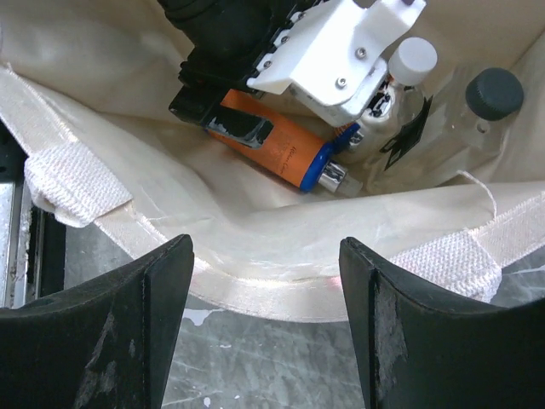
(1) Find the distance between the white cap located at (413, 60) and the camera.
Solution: about 24.2 centimetres
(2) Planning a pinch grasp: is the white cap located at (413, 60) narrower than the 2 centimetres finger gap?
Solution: no
